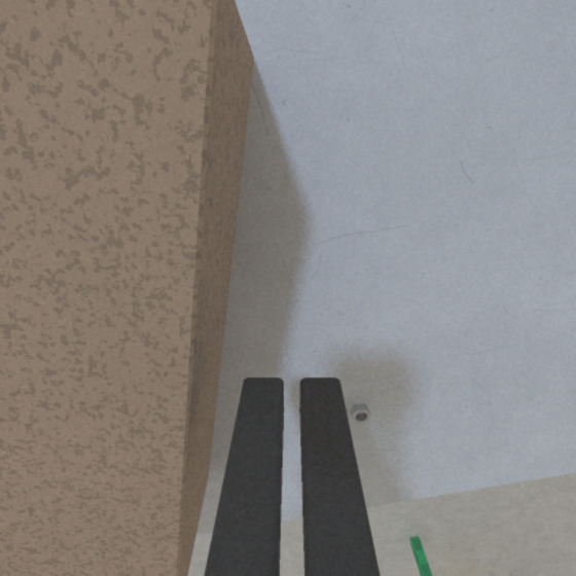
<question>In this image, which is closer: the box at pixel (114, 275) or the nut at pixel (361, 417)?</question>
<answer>box</answer>
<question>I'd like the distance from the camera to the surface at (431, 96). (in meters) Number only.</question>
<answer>0.125</answer>
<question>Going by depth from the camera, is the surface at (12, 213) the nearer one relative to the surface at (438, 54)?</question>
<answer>yes</answer>
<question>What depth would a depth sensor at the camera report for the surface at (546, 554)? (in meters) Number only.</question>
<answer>1.666</answer>
